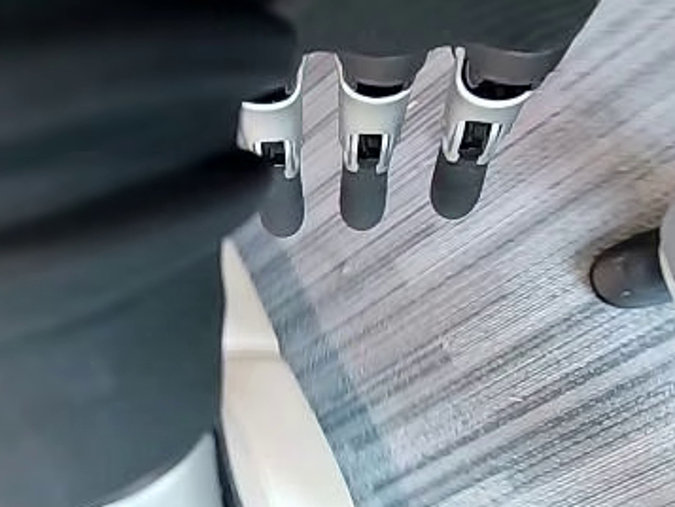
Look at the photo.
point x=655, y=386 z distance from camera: 20.9 inches.
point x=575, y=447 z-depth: 21.8 inches.
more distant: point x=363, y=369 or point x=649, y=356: Point x=363, y=369.
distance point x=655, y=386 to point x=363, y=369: 11.1 inches.
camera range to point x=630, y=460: 21.1 inches.
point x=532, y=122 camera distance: 23.0 inches.
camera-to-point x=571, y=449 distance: 21.9 inches.
